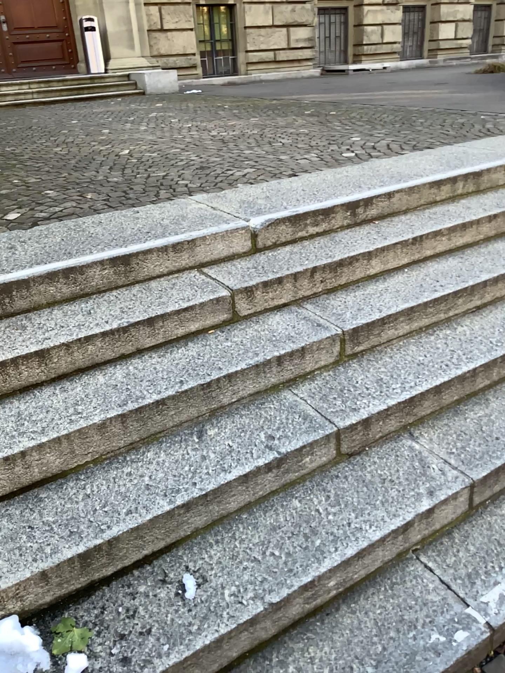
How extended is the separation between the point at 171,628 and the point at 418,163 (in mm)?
3125

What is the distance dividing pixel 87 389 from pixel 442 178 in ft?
8.03

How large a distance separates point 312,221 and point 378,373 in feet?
3.21

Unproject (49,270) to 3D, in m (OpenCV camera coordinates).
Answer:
(-0.80, -0.23, 2.21)

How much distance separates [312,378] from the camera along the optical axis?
219cm

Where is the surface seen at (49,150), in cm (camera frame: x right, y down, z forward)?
(-174, -155, 479)

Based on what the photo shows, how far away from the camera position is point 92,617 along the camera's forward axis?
1471mm

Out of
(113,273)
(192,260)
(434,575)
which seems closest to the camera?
(434,575)

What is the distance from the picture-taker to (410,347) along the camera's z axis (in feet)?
7.82

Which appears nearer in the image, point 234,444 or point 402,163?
point 234,444

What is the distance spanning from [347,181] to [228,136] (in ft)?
6.50

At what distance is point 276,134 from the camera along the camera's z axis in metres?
4.93

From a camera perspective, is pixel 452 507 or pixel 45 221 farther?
pixel 45 221

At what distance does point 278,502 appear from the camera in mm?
1813

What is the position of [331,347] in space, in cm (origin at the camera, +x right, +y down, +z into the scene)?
(32, 7, 225)

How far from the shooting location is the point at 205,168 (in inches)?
151

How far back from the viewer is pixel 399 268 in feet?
9.00

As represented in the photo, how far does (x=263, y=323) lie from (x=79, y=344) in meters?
0.74

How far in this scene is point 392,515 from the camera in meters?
1.74

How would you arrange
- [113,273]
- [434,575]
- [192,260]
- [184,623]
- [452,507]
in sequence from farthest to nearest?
[192,260] → [113,273] → [452,507] → [434,575] → [184,623]

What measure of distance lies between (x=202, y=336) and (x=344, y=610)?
1106 mm

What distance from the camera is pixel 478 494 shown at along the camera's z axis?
6.38 ft

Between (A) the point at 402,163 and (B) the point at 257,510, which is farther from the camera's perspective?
(A) the point at 402,163
